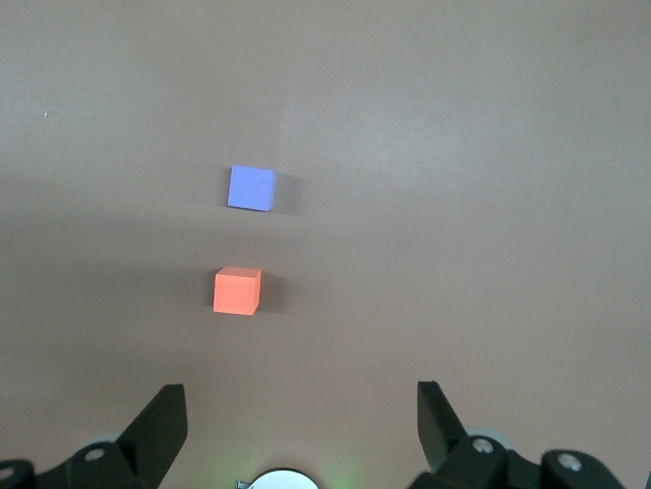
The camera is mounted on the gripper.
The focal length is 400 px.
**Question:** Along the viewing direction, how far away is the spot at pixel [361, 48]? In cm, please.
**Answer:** 60.4 cm.

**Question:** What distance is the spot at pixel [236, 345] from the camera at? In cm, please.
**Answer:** 68.7 cm.

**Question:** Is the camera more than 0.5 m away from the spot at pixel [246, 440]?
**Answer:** Yep.

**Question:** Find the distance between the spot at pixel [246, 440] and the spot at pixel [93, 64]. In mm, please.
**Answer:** 684 mm.

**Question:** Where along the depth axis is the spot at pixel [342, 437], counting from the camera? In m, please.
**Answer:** 0.716 m.

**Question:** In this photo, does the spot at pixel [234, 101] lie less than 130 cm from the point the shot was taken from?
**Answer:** Yep.

